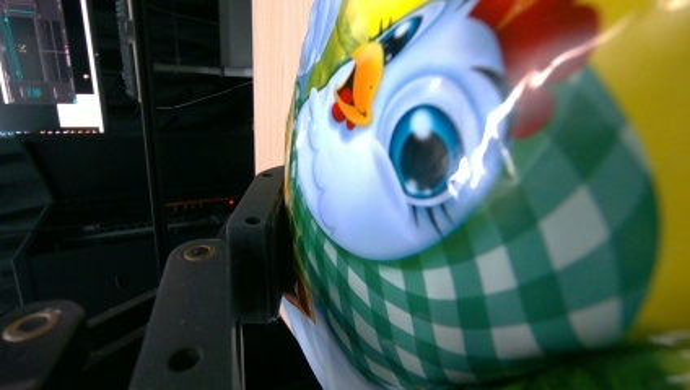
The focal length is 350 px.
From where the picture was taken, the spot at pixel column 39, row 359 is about 60 mm away.
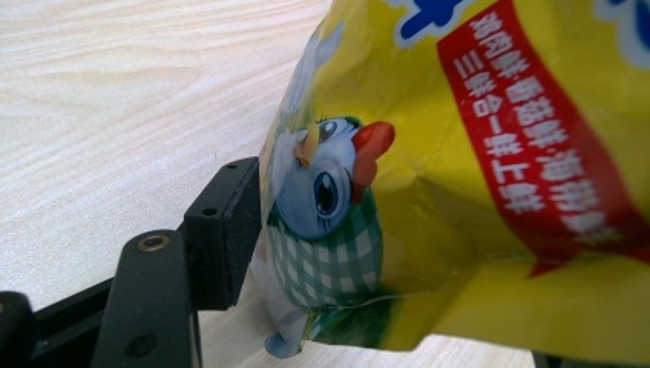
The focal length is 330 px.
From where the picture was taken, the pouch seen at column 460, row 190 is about 45 mm away.
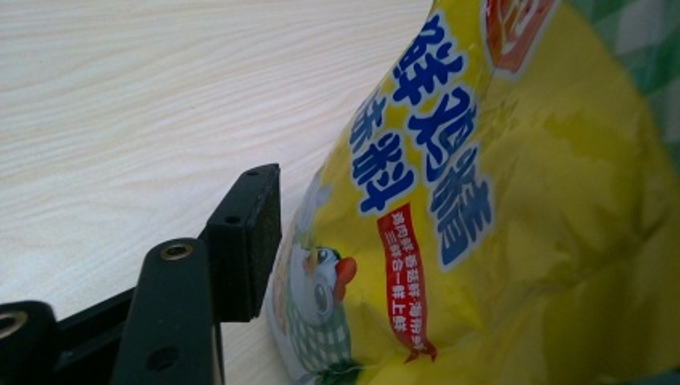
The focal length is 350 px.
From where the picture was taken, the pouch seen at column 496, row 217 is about 62 mm away.
